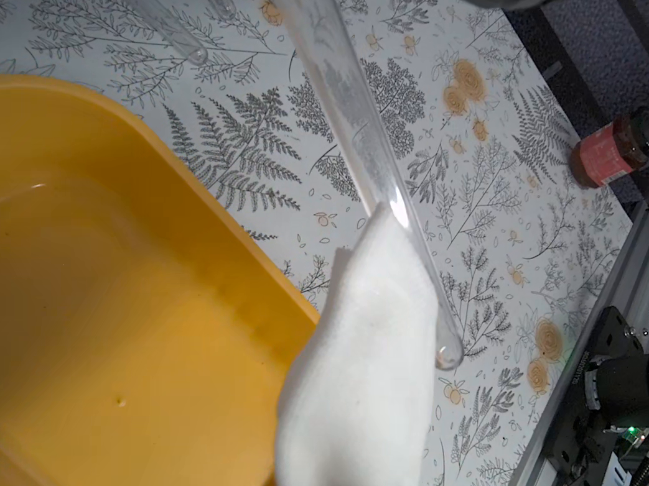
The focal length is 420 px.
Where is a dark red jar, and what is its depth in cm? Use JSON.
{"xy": [613, 151], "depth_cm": 46.3}
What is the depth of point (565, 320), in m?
0.433
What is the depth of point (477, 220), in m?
0.398
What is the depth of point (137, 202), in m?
0.228
